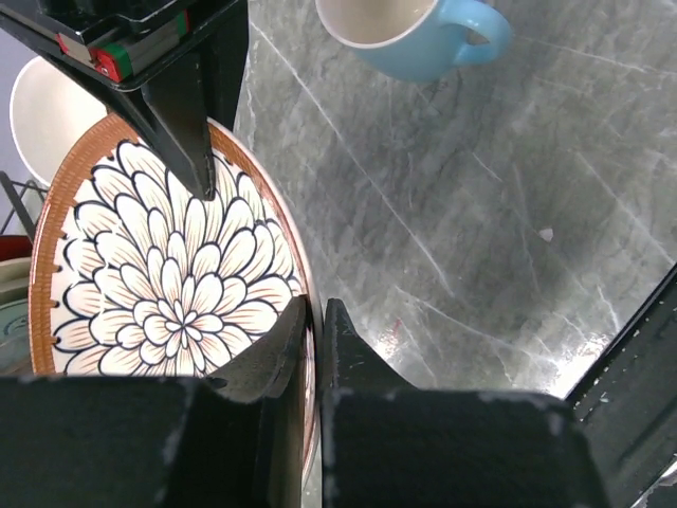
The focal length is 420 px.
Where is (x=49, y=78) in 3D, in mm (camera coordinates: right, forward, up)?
(-259, 368, 160)

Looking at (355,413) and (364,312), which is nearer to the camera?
(355,413)

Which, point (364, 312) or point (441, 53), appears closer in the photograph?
point (441, 53)

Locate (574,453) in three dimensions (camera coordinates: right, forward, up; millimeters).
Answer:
(19, 32, -15)

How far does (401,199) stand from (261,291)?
0.611ft

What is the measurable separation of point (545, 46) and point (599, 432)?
0.885 feet

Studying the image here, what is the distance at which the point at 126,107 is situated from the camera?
0.536 feet

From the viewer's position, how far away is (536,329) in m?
0.30

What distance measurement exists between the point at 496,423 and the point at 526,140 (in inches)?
12.02

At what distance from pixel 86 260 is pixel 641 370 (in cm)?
35.0

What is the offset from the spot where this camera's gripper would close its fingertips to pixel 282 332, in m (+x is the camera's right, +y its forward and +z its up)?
(-0.008, -0.044, -0.002)

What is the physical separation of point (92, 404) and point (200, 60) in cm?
13.0

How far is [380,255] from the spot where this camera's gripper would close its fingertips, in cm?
20.8

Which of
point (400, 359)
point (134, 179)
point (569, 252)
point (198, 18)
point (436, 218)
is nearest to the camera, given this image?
point (198, 18)

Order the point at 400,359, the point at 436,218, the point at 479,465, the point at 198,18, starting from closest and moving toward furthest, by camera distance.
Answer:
1. the point at 479,465
2. the point at 198,18
3. the point at 436,218
4. the point at 400,359

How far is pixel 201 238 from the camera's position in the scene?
20.5cm

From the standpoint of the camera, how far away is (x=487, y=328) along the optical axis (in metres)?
0.32

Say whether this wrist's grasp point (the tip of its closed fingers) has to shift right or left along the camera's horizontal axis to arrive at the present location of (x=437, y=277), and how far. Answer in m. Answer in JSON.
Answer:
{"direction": "right", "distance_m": 0.086}

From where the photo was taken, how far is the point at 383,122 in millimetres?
344

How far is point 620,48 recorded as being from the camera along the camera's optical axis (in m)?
0.27

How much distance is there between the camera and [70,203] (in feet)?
0.73

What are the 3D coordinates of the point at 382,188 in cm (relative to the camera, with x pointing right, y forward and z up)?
(3.8, 34.8, 5.7)

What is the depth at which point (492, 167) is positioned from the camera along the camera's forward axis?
30.6 centimetres

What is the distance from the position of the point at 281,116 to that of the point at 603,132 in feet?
0.86

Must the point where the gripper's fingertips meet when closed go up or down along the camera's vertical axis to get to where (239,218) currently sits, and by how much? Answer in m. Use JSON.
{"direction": "up", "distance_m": 0.035}

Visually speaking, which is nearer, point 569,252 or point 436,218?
point 569,252

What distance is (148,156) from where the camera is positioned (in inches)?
8.06
